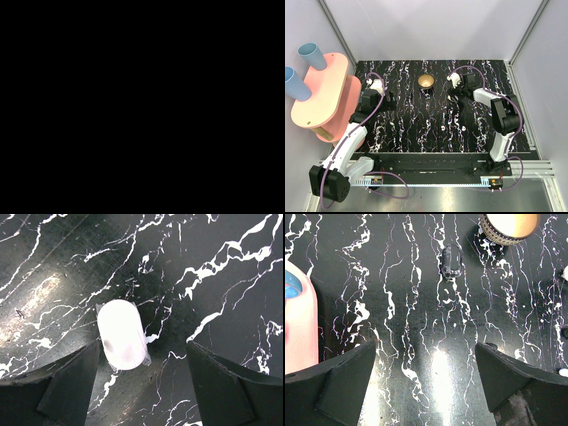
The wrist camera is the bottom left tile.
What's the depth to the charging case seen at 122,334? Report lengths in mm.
The charging case seen at 122,334 sits about 156mm away.
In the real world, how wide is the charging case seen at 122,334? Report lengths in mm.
Looks like 39mm.
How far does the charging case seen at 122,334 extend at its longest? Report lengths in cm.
Looks like 7cm.
